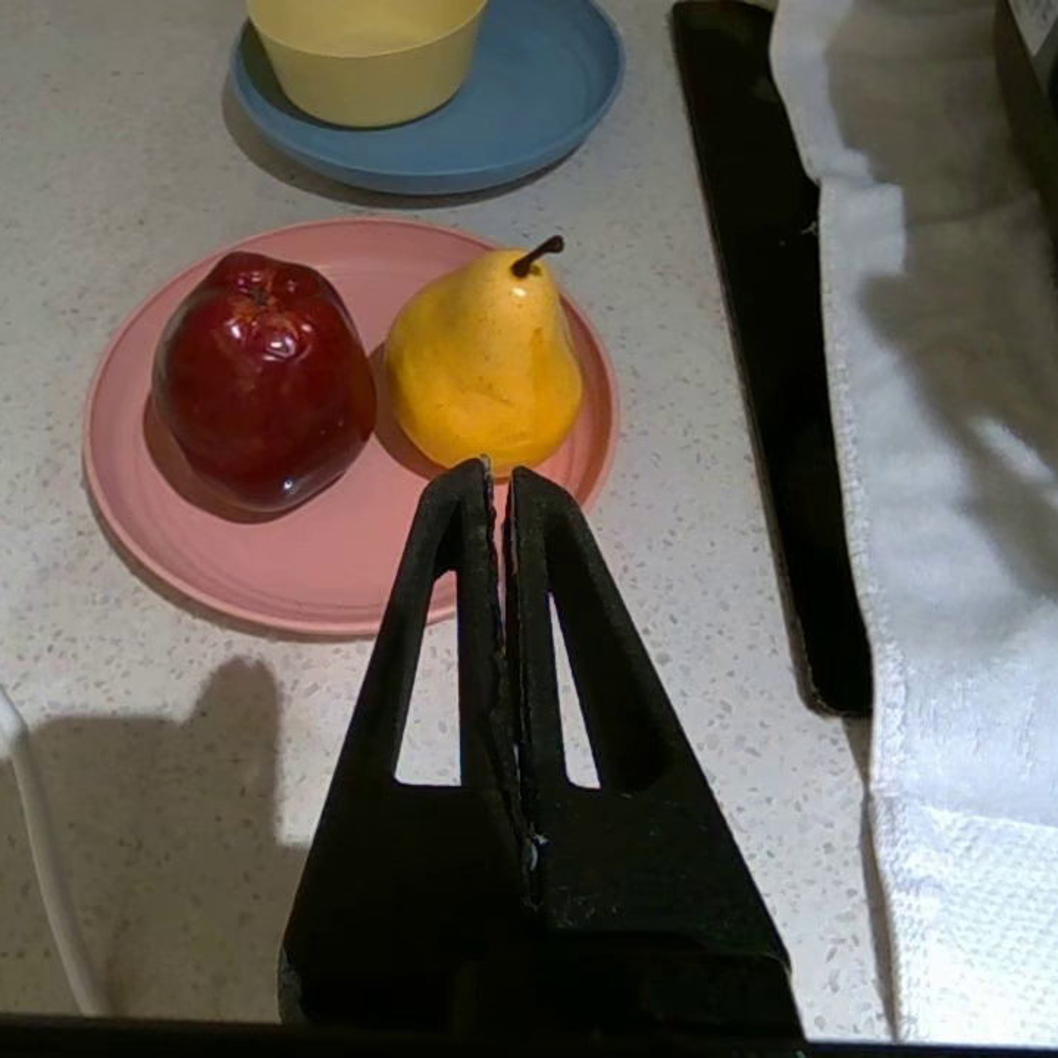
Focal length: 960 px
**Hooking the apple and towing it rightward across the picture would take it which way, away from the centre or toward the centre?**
toward the centre

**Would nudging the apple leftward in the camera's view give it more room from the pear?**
yes

